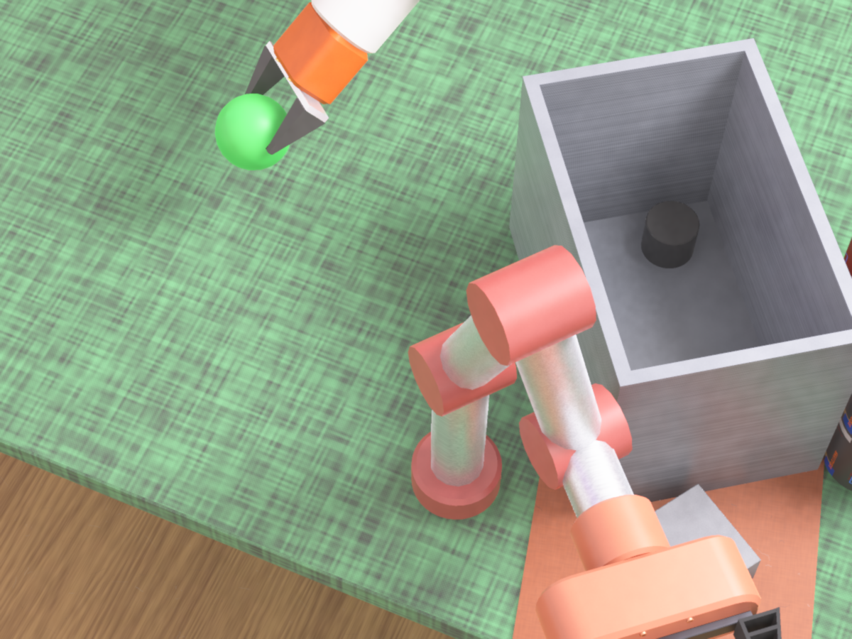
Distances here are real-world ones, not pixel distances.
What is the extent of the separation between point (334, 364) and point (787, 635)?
454 millimetres

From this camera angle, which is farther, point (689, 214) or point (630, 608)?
point (689, 214)

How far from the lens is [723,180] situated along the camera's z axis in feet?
5.233

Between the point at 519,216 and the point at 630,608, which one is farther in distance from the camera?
the point at 519,216

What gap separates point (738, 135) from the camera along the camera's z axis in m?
1.531

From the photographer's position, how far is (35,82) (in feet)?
5.681

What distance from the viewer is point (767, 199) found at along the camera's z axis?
58.47 inches

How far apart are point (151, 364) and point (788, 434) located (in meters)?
0.557

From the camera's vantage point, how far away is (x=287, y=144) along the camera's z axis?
59.19 inches

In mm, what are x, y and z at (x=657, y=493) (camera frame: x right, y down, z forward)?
(195, 146, 1485)

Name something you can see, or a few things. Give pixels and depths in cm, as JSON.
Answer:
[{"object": "ball", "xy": [249, 131], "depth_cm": 150.6}]

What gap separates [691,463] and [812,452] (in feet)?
0.370

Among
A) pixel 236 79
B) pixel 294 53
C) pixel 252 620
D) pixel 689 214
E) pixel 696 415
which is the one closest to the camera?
pixel 696 415

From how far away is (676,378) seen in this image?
131.3cm

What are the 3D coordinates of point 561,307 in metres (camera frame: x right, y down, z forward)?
(0.085, -0.008, 1.106)

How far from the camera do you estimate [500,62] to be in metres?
1.750

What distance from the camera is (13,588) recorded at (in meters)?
2.097

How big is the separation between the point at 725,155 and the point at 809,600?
401mm
